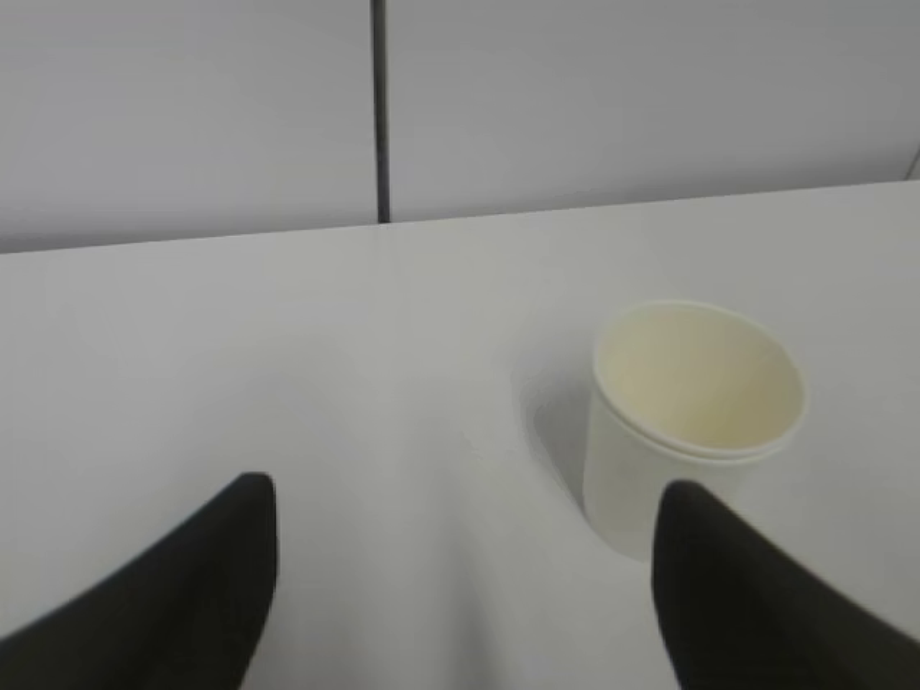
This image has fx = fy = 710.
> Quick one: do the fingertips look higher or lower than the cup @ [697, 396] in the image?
Lower
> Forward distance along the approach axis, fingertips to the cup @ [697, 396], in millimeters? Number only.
157
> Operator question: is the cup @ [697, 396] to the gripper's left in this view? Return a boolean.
False
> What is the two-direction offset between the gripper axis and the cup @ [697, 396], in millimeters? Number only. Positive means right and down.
(93, 59)
